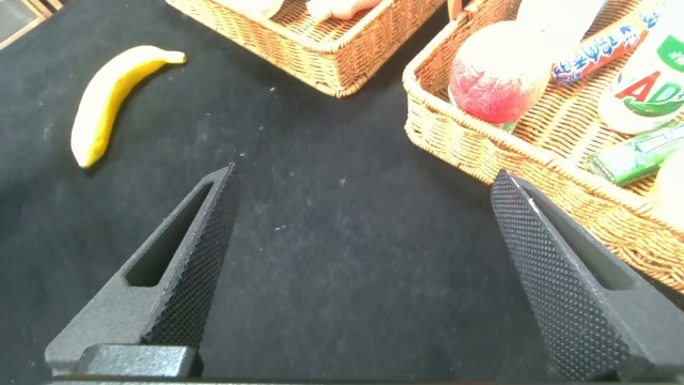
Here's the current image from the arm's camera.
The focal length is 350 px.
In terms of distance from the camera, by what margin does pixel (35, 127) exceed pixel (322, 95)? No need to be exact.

approximately 3 inches

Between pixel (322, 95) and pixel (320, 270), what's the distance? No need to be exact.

approximately 8 inches

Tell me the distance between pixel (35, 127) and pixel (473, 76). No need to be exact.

approximately 21 inches

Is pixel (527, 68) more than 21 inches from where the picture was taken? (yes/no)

no

